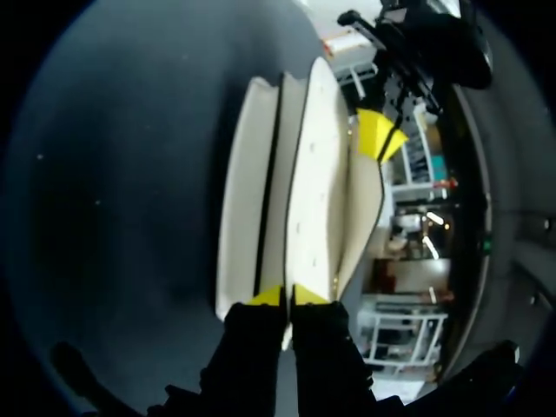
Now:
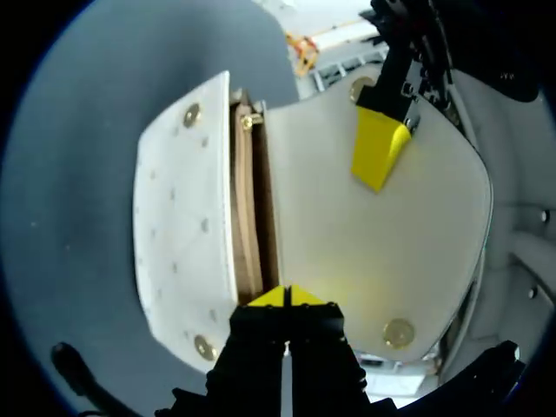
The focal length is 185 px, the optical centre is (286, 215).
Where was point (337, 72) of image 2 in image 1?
[349, 76]
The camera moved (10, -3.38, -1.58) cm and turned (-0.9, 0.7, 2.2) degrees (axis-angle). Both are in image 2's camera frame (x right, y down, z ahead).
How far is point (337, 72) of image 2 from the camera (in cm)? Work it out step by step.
Same point in image 1: (349, 76)
Lens distortion: too large to triangulate
Depth ~ 274.7 cm
